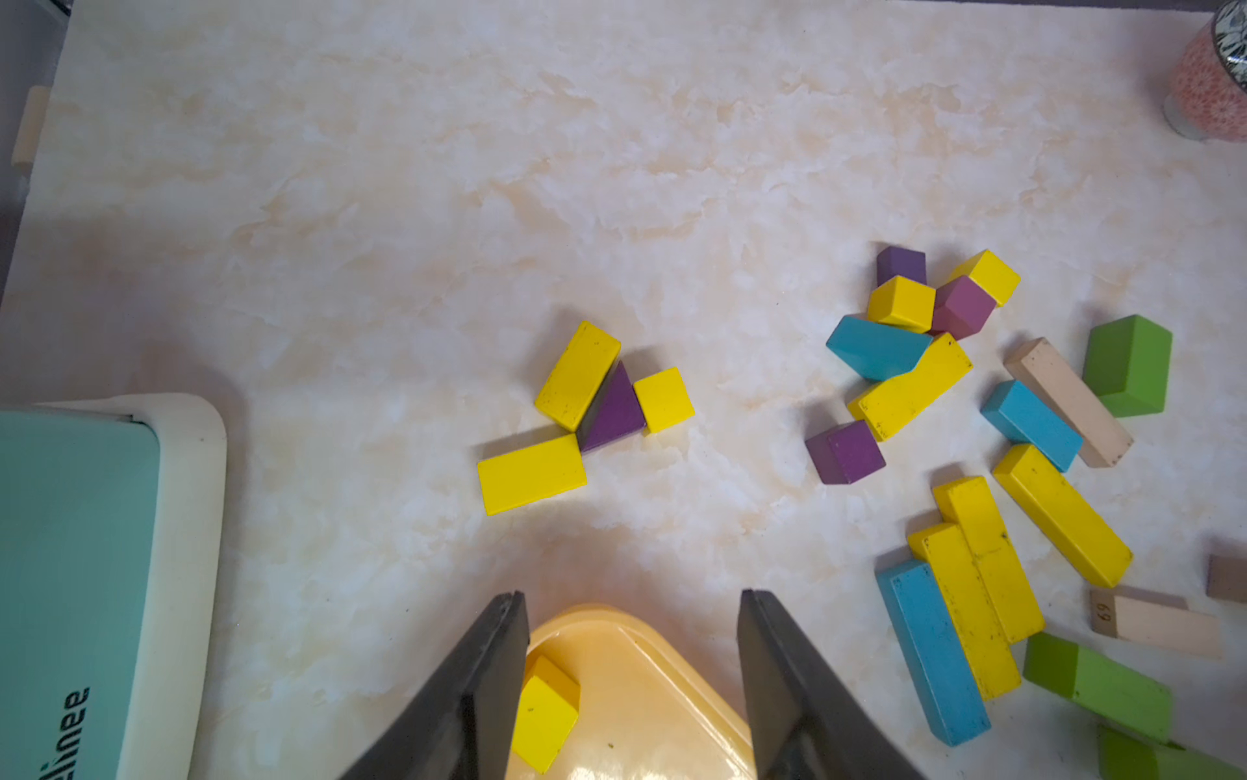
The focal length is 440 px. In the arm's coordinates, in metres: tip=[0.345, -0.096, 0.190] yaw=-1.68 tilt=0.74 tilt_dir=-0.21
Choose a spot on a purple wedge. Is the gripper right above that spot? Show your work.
Purple wedge: pixel (613, 409)
Going straight down, the gripper lands at: (600, 545)
Error right in the image ~ 0.005 m
Error up in the image ~ 0.073 m
Image right, in the arm's axes = (cos(yaw), sin(yaw)) = (cos(-1.68), sin(-1.68)) = (-0.109, -0.994)
Image up, in the arm's axes = (-sin(yaw), cos(yaw)) = (0.994, -0.109)
Move = error right * image right + error up * image up = 0.005 * (-0.109, -0.994) + 0.073 * (0.994, -0.109) = (0.072, -0.013) m
New position = tip + move = (0.345, -0.096) + (0.072, -0.013) = (0.417, -0.109) m
Distance to move = sqrt(0.072**2 + (-0.013)**2) = 0.073 m
Lined up (within 0.02 m)? 0.073 >= 0.02, so no
